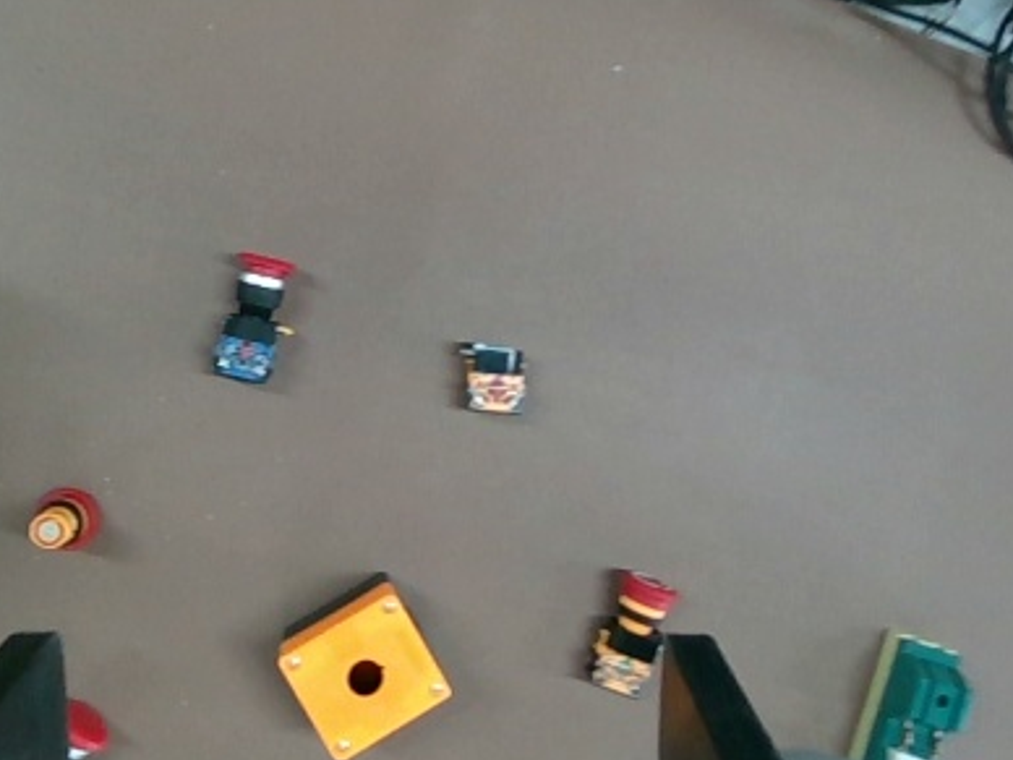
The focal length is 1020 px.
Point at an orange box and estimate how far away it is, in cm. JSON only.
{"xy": [364, 675], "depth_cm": 59.9}
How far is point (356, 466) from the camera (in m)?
0.66
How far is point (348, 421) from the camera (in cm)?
65.9
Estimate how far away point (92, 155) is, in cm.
64.2
